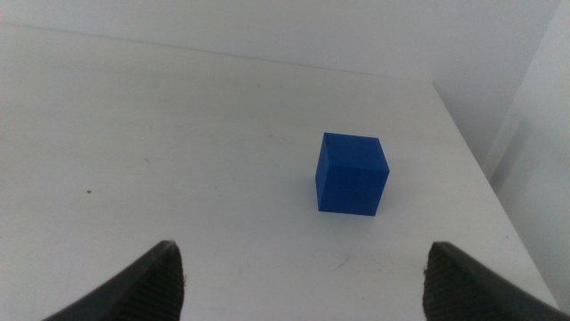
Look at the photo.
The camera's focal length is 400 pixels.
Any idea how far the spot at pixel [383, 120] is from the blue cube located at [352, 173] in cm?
~20.8 cm
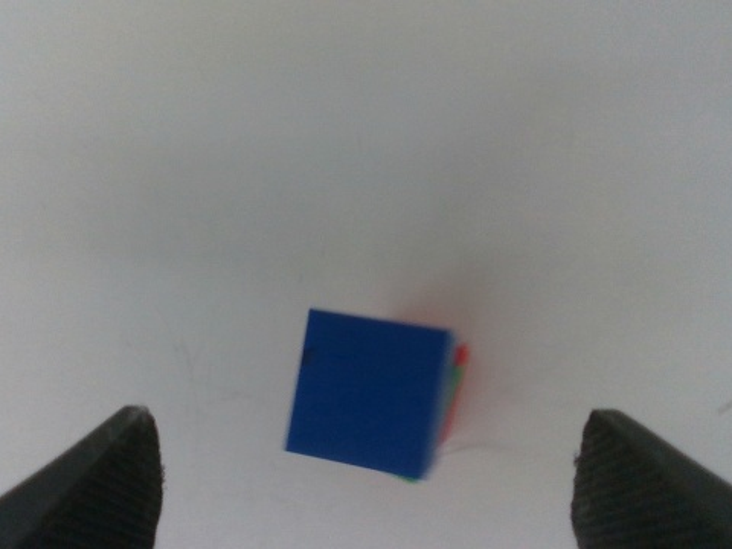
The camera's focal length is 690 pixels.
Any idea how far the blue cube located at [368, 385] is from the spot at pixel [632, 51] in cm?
~26.6 cm
